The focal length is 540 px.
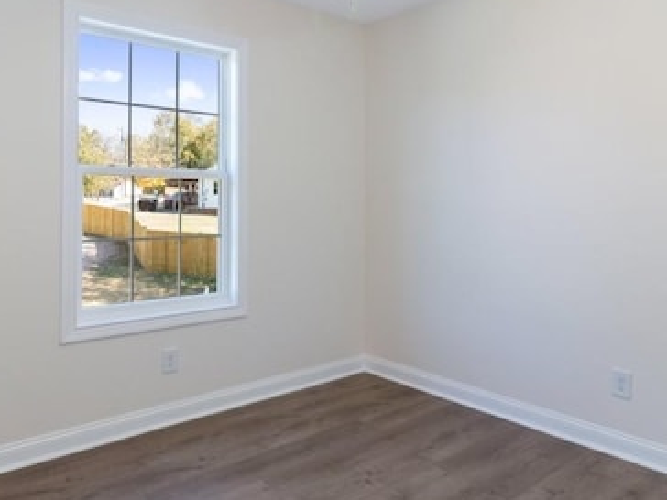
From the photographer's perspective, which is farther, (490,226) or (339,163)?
(339,163)

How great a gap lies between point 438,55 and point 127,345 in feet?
8.33

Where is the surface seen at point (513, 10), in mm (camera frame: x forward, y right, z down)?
(2984, 1022, -1363)

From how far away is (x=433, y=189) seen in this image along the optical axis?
3.50 meters

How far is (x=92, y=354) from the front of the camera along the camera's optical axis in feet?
9.13

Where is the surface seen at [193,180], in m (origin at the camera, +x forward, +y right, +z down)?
(3.23, -0.85, -0.43)

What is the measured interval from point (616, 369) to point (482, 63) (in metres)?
1.83

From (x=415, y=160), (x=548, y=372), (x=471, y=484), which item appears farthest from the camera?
(x=415, y=160)

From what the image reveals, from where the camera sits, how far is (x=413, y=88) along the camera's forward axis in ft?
11.7

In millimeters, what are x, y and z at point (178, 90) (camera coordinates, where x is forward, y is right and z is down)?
(3124, -914, -945)

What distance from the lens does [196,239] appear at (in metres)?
3.30

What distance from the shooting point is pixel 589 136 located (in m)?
2.74

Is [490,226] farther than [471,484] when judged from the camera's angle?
Yes

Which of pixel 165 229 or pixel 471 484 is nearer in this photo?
pixel 471 484

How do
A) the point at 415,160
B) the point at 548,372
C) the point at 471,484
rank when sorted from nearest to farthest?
the point at 471,484, the point at 548,372, the point at 415,160

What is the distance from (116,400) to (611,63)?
10.0 feet

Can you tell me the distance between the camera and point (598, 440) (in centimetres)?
280

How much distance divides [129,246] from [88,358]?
629 millimetres

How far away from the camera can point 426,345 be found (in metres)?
3.62

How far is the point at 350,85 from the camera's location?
3829 mm

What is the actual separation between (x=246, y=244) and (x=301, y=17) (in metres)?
1.55

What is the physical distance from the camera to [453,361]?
136 inches

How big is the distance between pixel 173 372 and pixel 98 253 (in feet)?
2.56
